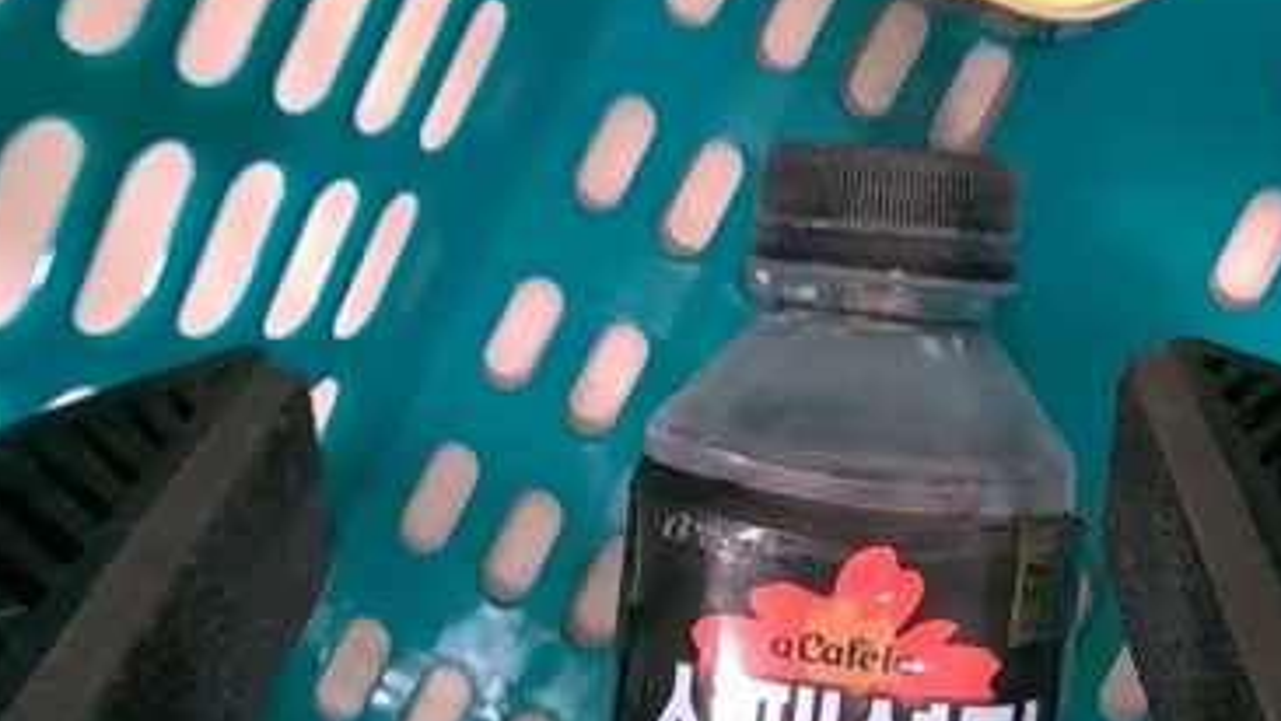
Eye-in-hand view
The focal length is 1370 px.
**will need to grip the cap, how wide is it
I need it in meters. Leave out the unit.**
0.016

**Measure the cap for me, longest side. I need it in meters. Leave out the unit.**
0.038

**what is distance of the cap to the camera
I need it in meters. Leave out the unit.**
0.190

